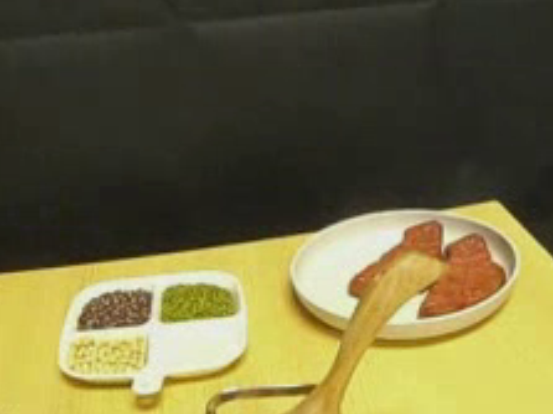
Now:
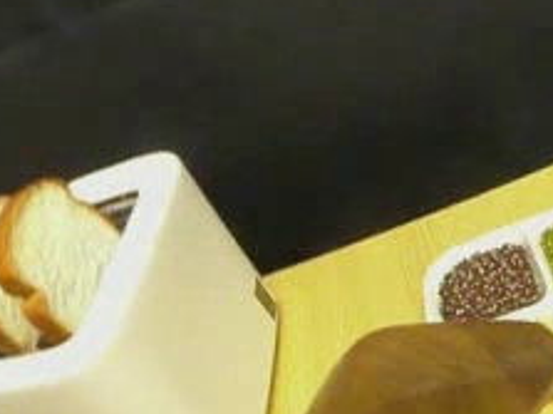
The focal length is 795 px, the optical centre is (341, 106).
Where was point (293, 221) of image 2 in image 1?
[7, 246]
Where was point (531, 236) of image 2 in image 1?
[159, 287]
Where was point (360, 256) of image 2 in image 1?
[43, 277]
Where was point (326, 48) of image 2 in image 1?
[58, 122]
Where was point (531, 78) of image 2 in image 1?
[208, 183]
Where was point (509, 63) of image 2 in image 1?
[193, 168]
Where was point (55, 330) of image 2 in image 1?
out of view
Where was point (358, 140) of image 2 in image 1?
[62, 197]
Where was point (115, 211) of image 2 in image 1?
out of view
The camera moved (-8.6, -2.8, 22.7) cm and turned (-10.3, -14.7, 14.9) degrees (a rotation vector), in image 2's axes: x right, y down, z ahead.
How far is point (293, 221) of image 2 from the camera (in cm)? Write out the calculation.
Match in image 1: (7, 246)
Lens distortion: too large to triangulate
Depth ~ 74.2 cm
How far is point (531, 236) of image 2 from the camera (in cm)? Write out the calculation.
Match in image 1: (159, 287)
Lens distortion: too large to triangulate
Depth ~ 52.7 cm
